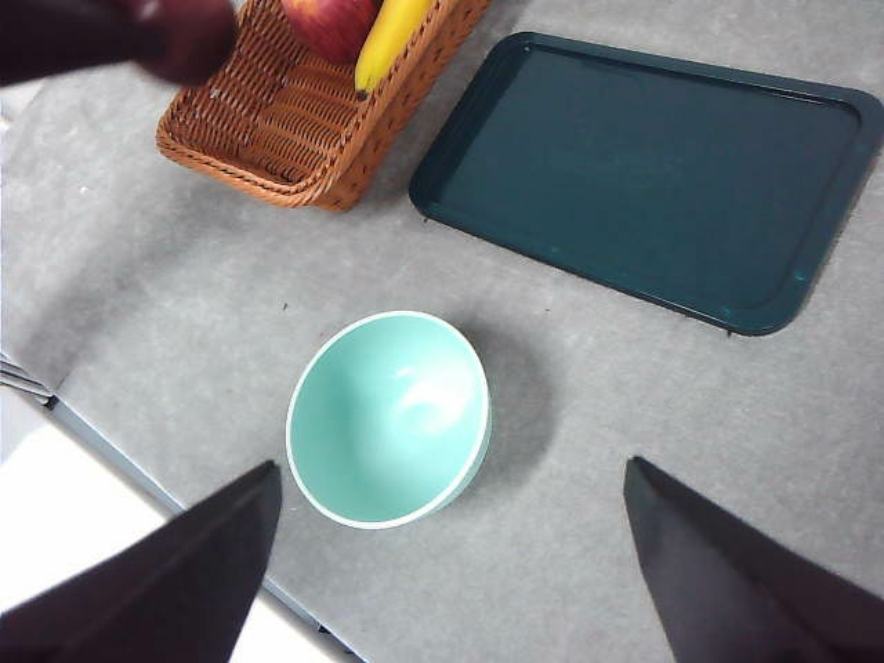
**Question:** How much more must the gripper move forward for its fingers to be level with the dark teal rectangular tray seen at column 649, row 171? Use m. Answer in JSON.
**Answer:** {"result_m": 0.30}

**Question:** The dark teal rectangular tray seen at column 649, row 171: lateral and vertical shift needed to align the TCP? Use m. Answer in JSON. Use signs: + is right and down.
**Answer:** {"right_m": 0.12, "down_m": -0.02}

